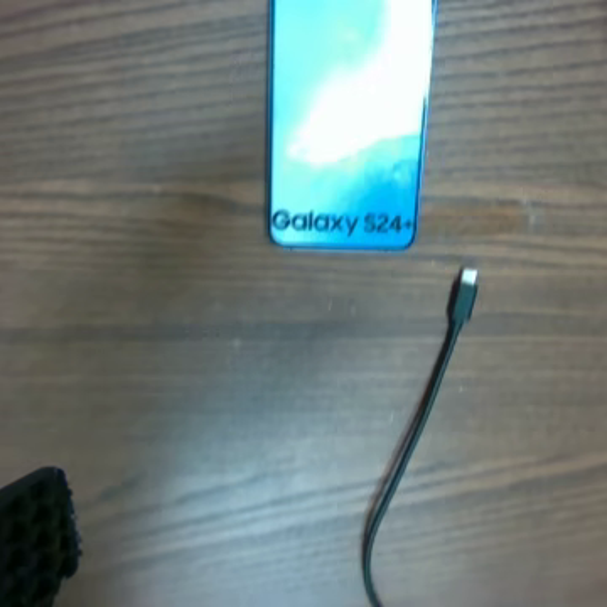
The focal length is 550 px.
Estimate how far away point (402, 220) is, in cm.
27.5
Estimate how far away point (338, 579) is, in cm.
34.4
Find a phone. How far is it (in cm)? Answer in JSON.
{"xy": [349, 44], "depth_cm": 25.1}
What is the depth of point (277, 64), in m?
0.250
